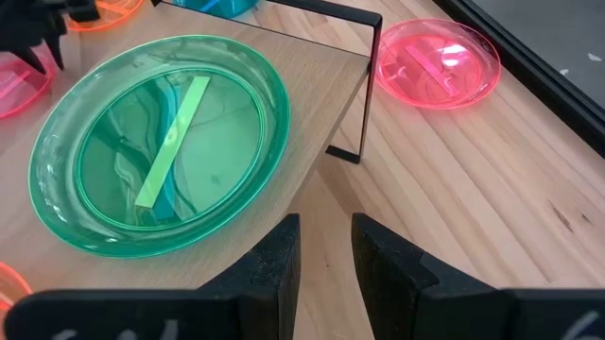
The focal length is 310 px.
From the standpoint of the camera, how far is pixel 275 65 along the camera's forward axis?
8.63 inches

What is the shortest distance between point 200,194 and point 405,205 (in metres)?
0.22

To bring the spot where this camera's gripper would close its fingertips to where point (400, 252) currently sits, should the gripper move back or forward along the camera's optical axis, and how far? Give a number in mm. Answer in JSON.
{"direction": "back", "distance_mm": 36}

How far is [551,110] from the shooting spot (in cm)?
35.1

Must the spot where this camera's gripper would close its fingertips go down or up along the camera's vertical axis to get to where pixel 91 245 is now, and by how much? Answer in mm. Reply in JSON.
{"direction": "down", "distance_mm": 20}

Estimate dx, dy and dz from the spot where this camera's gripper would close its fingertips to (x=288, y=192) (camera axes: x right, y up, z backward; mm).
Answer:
(-17, 8, -63)

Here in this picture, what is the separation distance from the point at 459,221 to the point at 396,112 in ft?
0.47

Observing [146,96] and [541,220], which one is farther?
[541,220]

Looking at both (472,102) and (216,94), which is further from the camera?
(472,102)

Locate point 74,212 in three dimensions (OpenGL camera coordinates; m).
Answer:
(-0.128, -0.022, -0.173)

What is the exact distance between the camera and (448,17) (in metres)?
0.44

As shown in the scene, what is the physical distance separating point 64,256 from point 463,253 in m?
0.31

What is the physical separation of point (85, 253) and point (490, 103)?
416 millimetres

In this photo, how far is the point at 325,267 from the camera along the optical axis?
0.29 metres

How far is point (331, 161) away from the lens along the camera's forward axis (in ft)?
1.14

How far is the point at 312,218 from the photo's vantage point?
317 mm

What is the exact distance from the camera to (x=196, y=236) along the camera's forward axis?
0.513 ft

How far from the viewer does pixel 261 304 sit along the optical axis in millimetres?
50

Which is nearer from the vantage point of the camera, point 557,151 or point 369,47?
point 557,151

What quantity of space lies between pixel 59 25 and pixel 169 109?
32.0 cm

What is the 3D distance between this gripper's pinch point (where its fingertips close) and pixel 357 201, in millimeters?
218

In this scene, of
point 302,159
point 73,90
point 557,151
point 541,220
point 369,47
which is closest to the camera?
point 302,159

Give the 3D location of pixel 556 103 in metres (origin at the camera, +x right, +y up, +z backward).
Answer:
(0.291, 0.079, -0.345)

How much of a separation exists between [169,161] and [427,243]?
9.54 inches

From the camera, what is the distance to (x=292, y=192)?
0.17m

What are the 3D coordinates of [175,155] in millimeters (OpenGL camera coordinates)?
(-77, 11, -189)

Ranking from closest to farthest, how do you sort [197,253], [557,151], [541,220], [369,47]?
[197,253] < [541,220] < [557,151] < [369,47]
